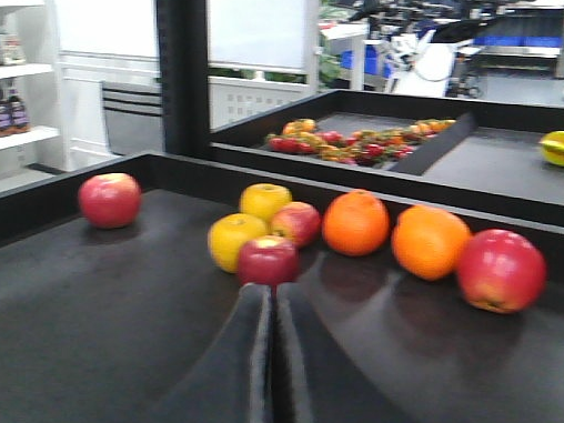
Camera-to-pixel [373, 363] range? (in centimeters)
58 centimetres
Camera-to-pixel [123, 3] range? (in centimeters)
196 centimetres
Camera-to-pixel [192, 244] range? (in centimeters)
84 centimetres
